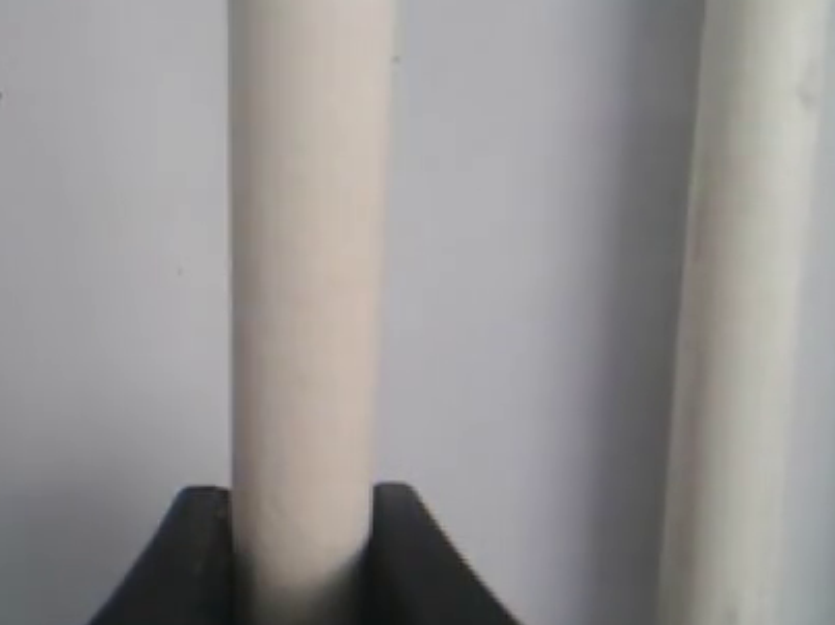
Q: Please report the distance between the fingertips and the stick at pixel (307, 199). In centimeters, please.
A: I estimate 5.4 centimeters.
